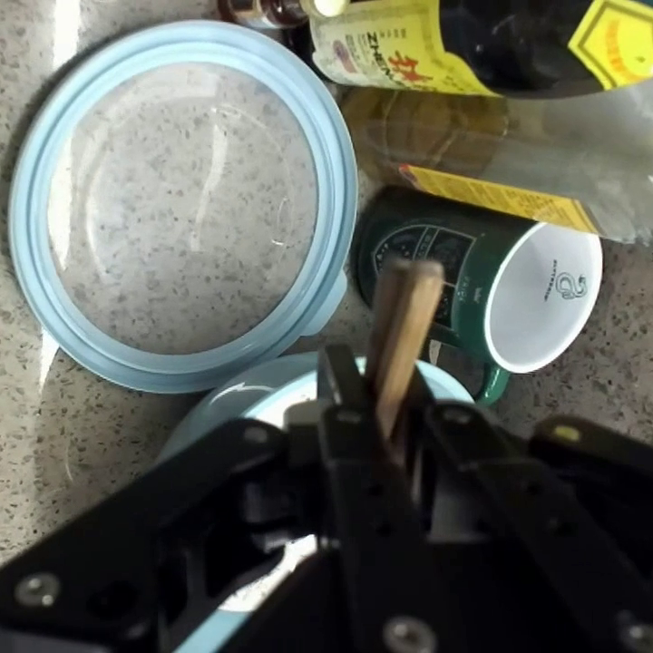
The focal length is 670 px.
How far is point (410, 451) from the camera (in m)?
0.139
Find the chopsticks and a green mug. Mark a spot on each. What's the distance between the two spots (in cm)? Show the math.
Chopsticks: pixel (403, 327), depth: about 13.4 cm
Green mug: pixel (466, 300), depth: about 33.3 cm
Gap across the image: about 7.9 cm
Depth gap = 33.3 - 13.4 = 19.9 cm
Straight-line distance = sqrt(gap across the image^2 + depth gap^2) = sqrt(7.9^2 + 19.9^2) = 21.4 cm
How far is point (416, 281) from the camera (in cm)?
13.0
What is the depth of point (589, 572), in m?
0.080
